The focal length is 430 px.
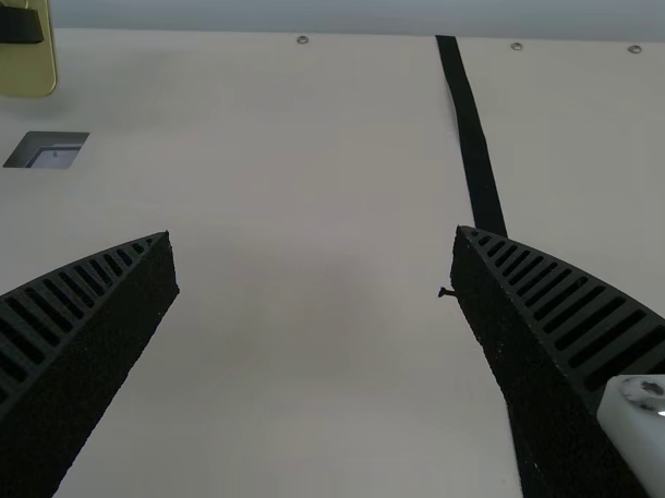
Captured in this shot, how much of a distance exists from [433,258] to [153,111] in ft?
1.044

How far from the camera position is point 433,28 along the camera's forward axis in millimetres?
552

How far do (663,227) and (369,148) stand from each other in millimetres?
256

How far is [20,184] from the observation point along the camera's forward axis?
0.377m

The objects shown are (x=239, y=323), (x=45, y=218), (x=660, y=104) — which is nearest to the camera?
(x=239, y=323)

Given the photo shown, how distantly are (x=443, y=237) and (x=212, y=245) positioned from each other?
7.17 inches

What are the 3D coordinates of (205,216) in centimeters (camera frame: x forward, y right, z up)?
(35.4, -10.4, 2.7)

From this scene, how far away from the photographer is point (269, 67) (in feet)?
1.578

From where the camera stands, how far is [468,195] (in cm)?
36.4

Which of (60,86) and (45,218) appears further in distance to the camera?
(60,86)

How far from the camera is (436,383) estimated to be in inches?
10.69

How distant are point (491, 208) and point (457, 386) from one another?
157mm

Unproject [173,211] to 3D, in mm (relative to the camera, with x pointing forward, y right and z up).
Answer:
(357, -131, 31)

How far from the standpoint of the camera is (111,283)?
97 mm

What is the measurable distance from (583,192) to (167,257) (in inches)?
14.39

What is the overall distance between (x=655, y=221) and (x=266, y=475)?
1.167ft

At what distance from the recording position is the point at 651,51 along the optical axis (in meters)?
0.496

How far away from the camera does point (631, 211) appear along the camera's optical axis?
1.156 ft

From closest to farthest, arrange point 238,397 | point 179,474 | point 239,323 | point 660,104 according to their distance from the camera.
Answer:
point 179,474 → point 238,397 → point 239,323 → point 660,104

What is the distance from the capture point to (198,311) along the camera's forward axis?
0.995 feet

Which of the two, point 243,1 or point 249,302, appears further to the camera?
point 243,1

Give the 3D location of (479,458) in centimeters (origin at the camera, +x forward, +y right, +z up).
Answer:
(24.5, 8.5, -12.1)

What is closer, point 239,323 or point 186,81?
point 239,323
